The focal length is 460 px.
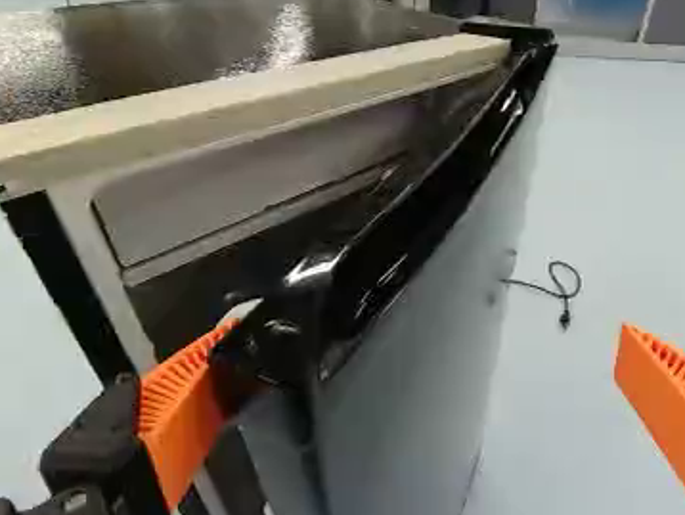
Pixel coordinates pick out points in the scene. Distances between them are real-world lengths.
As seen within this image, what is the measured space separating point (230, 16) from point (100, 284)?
34.1 centimetres

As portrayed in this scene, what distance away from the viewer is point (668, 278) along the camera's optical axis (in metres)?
1.261

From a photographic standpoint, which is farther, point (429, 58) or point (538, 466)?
point (538, 466)

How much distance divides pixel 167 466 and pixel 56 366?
1.219 meters

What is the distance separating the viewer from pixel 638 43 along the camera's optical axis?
312.3 centimetres

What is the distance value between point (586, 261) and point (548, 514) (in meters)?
0.832

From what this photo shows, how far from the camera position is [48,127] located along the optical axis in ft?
0.942

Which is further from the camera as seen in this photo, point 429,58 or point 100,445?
point 429,58

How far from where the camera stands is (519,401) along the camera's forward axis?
990mm

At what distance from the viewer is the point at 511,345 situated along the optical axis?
1122mm

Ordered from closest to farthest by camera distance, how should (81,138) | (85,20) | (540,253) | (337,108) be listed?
1. (81,138)
2. (337,108)
3. (85,20)
4. (540,253)

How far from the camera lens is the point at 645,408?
14.4cm

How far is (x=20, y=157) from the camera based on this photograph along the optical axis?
0.263 meters

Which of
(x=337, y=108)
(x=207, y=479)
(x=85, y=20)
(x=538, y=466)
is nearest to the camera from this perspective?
(x=337, y=108)

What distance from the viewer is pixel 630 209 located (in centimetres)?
157.5

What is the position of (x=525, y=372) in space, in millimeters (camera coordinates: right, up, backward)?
(441, -282, -1053)

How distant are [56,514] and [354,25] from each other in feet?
1.599

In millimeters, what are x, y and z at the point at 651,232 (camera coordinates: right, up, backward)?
(1107, 82, -1451)

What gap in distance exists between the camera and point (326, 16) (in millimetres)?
525

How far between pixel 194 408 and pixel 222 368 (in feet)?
0.063

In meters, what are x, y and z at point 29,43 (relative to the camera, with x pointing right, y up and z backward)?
(-0.257, 0.181, -0.432)

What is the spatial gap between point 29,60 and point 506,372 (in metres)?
1.010

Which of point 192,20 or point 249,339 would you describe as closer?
point 249,339
